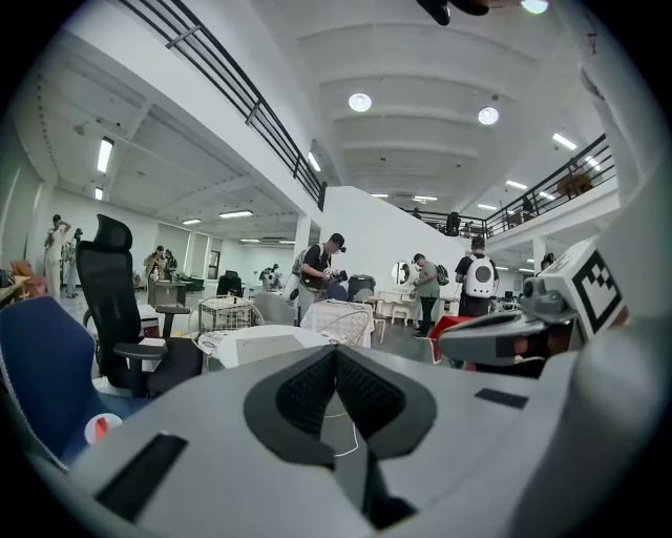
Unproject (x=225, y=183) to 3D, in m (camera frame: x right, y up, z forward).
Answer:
(-2.151, 1.660, 2.515)

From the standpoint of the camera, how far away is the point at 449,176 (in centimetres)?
568.6

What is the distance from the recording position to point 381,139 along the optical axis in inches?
185.91

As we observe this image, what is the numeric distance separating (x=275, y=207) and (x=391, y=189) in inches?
258.27

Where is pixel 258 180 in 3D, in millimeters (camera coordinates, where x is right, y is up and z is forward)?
(-1200, 1381, 2160)

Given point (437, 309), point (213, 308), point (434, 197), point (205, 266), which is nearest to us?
point (213, 308)

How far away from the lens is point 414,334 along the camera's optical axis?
2.721m

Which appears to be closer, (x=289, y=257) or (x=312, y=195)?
(x=312, y=195)

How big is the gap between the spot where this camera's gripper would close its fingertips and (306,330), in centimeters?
83.2

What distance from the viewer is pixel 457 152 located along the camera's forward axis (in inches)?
171.02

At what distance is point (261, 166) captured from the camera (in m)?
1.961

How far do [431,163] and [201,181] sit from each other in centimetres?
779.7

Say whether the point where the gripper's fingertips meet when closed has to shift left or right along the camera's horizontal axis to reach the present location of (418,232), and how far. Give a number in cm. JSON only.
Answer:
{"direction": "right", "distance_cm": 220.0}

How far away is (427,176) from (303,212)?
644.0 cm

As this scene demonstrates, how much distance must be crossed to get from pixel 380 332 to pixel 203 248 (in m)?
6.857

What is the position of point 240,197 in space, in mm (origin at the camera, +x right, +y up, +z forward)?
(-2186, 1652, 3179)

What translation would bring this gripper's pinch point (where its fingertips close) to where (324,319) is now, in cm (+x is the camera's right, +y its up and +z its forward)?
(-11.8, -48.7, 150.1)

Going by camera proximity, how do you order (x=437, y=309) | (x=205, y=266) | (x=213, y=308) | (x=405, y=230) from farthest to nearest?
1. (x=205, y=266)
2. (x=405, y=230)
3. (x=437, y=309)
4. (x=213, y=308)

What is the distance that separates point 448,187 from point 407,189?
2.115m

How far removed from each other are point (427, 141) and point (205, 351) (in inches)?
292.78

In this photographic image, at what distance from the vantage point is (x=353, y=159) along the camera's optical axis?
6010 millimetres

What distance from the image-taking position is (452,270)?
3.606 metres

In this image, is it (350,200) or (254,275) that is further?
(254,275)

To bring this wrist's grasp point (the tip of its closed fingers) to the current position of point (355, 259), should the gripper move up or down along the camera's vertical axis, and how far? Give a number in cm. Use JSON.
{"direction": "up", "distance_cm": 30.0}

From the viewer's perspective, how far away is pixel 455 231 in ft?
17.120

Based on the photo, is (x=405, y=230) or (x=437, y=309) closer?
(x=437, y=309)

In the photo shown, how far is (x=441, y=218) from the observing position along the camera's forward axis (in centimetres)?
550.9
